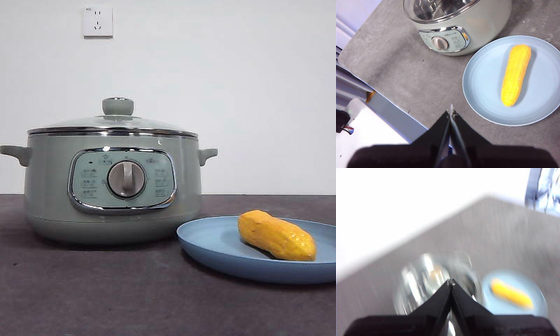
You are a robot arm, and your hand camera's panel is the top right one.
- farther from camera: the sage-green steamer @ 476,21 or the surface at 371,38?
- The farther one is the surface at 371,38.
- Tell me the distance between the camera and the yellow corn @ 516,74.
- The camera is 29.9 cm from the yellow corn @ 516,74.
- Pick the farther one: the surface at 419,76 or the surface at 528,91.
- Looks like the surface at 419,76.
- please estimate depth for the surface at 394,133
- Estimated at 41.9 cm.
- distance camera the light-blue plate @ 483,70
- 37.4 cm, roughly.
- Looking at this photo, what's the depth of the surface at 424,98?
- The depth is 41.5 cm.
